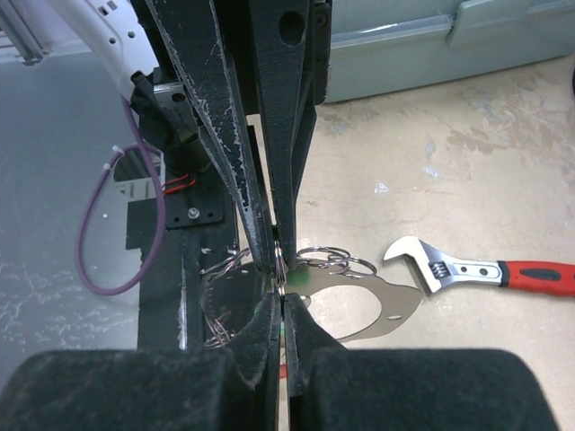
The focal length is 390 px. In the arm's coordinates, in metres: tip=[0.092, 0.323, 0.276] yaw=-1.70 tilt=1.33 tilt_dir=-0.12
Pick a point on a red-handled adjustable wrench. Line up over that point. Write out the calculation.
Red-handled adjustable wrench: at (544, 277)
Going straight down, the gripper lands at: (298, 381)
Error right in the image ≈ 0.256 m
Error up in the image ≈ 0.096 m
Image right, in the arm's axes = (cos(yaw), sin(yaw)) = (cos(-1.70), sin(-1.70)) = (-0.129, -0.992)
Image up, in the arm's axes = (-sin(yaw), cos(yaw)) = (0.992, -0.129)
Move = error right × image right + error up × image up = 0.256 × (-0.129, -0.992) + 0.096 × (0.992, -0.129) = (0.062, -0.266) m
Target = tip + move = (0.092, 0.323) + (0.062, -0.266) = (0.154, 0.057) m
Length of the move = √(0.062² + (-0.266)²) = 0.273 m
Already lined up (within 0.02 m)? 0.273 ≥ 0.02, so no
